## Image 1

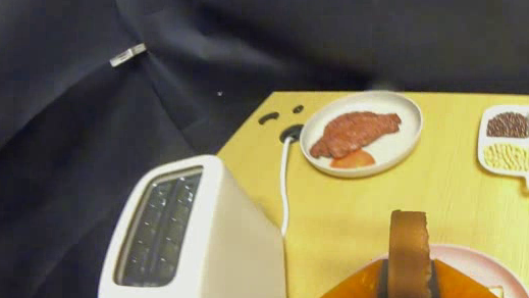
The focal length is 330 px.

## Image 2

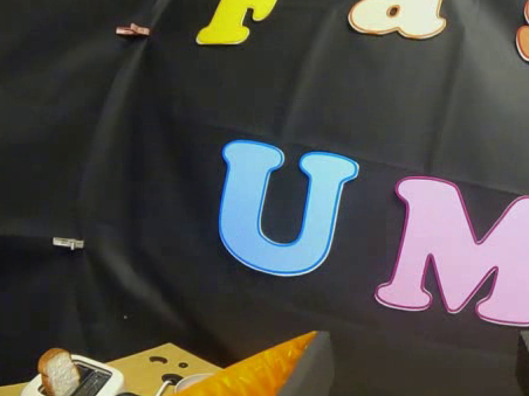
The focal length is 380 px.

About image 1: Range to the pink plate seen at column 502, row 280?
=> Its depth is about 24.2 centimeters.
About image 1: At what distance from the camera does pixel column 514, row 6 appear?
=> Close to 37.3 centimeters.
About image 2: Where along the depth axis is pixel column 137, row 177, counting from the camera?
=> About 110.7 centimeters from the camera.
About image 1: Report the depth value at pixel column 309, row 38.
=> Looks like 66.2 centimeters.
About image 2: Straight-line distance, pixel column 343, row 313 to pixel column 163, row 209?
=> Best guess: 57.0 centimeters.
